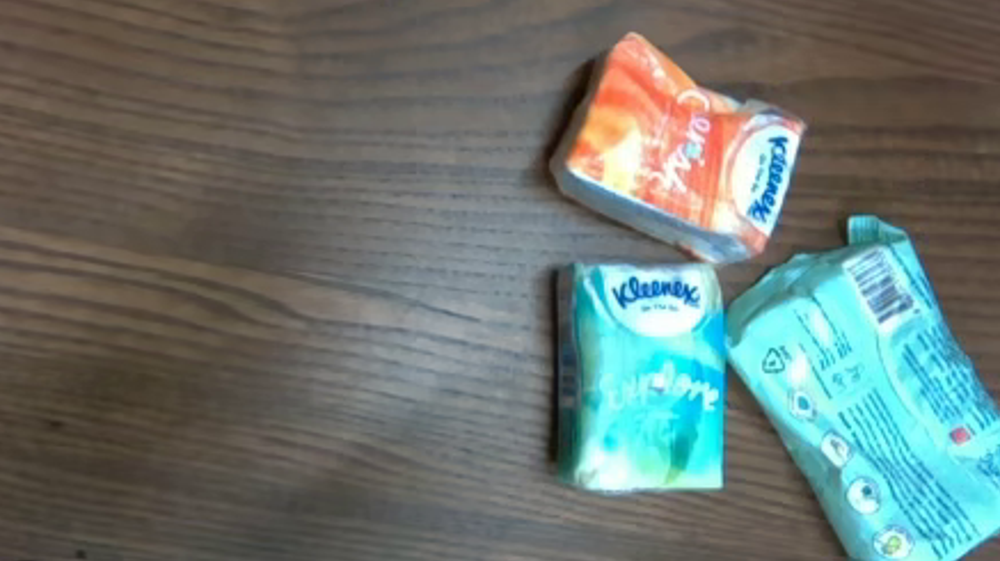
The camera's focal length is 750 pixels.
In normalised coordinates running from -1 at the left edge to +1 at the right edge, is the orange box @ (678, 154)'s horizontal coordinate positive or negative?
Positive

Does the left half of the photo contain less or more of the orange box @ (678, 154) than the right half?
Less

